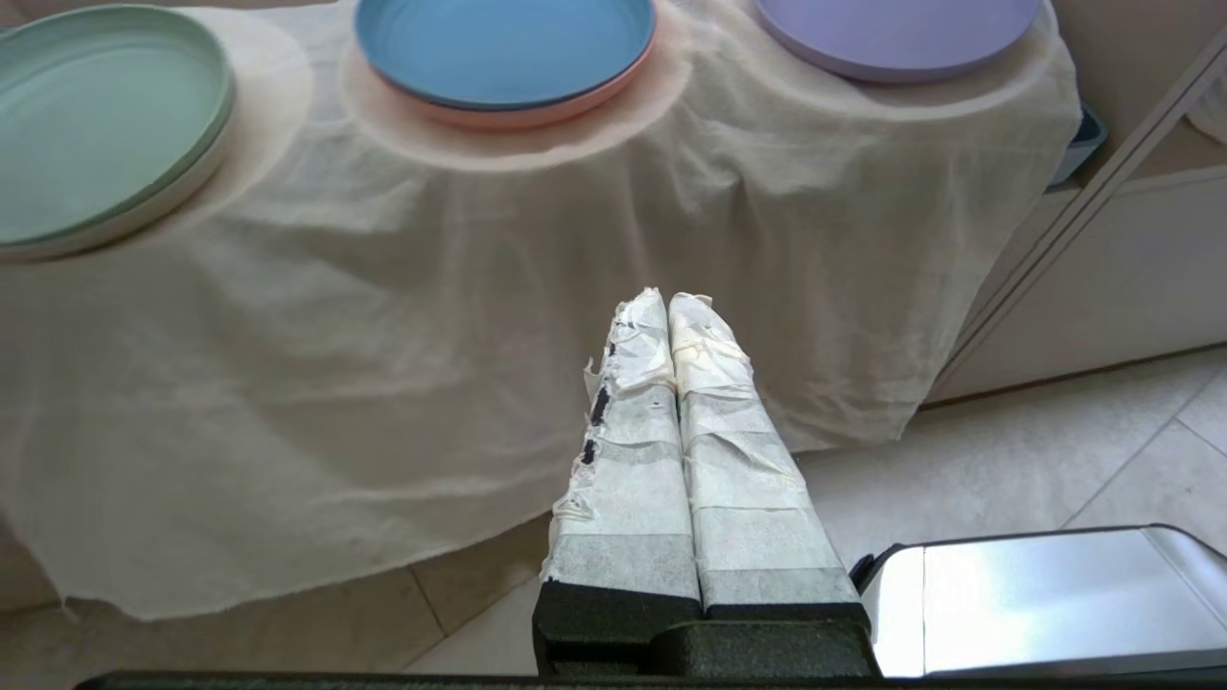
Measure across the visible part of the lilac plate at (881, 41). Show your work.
True size: about 15.0 cm
Endpoints: (779, 41), (1016, 41)
Apparent size = 1016 - 779 = 237 px
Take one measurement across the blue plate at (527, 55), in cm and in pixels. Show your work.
True size: about 17.0 cm
Endpoints: (366, 55), (641, 55)
Apparent size = 641 - 366 = 275 px
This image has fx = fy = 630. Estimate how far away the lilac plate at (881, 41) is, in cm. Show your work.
Depth = focal length * true size / apparent size = 630 * 15.0 / 237 = 39.9 cm
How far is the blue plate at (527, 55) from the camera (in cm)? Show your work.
Depth = focal length * true size / apparent size = 630 * 17.0 / 275 = 38.9 cm
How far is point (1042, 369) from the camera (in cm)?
74.8
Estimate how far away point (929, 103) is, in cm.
39.9
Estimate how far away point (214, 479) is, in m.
0.396
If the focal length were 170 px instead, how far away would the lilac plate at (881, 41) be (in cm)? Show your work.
Depth = focal length * true size / apparent size = 170 * 15.0 / 237 = 10.8 cm
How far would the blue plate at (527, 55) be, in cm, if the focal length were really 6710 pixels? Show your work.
Depth = focal length * true size / apparent size = 6710 * 17.0 / 275 = 414.8 cm
